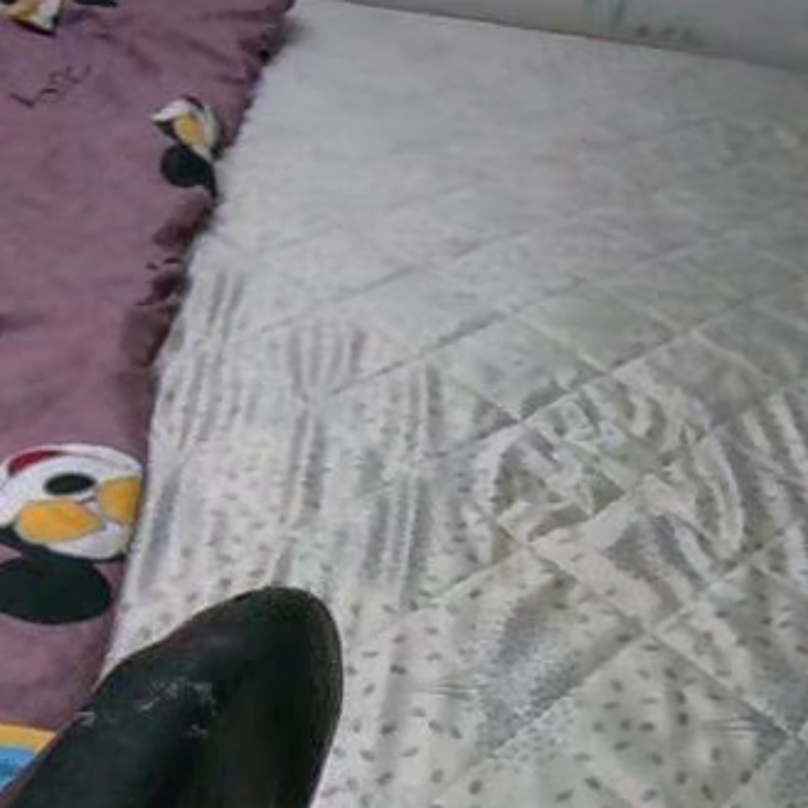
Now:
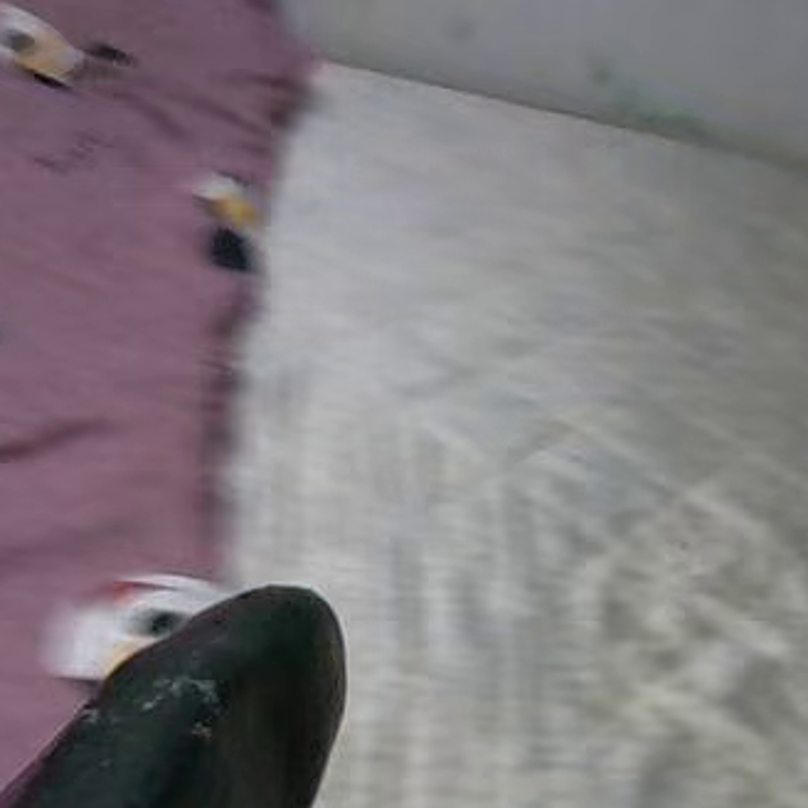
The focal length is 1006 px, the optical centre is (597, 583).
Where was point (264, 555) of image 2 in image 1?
[181, 431]
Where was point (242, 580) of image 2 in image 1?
[156, 454]
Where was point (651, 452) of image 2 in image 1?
[583, 335]
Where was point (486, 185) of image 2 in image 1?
[460, 102]
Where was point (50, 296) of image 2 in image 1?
[8, 214]
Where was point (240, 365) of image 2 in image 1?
[181, 269]
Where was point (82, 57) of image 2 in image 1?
[64, 3]
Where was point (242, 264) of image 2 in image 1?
[196, 180]
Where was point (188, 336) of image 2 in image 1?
[131, 243]
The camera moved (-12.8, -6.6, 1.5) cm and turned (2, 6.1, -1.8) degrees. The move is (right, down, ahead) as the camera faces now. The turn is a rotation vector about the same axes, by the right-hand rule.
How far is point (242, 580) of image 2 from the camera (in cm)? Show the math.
Match in image 1: (156, 454)
Lens distortion: small
Without the rotation = (156, 454) rotated by (-2, -6.1, 1.8) degrees = (28, 467)
Shift in x = 28 - 242 = -214 px
Pixels from centre = 28 - 597 = -569 px
Depth = (focal length * move right - pixels from centre * move ahead) / shift = (1006 * (-12.8) - (-569) * 1.5) / (-214) = (-12876.8 - (-853.5)) / (-214) = -12023.3 / (-214) = 56.2 cm
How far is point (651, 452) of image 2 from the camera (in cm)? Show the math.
Match in image 1: (583, 335)
Lens distortion: small
Without the rotation = (583, 335) rotated by (-2, -6.1, 1.8) degrees = (483, 368)
Shift in x = 483 - 651 = -168 px
Pixels from centre = 483 - 597 = -114 px
Depth = (focal length * move right - pixels from centre * move ahead) / shift = (1006 * (-12.8) - (-114) * 1.5) / (-168) = (-12876.8 - (-171)) / (-168) = -12705.8 / (-168) = 75.6 cm
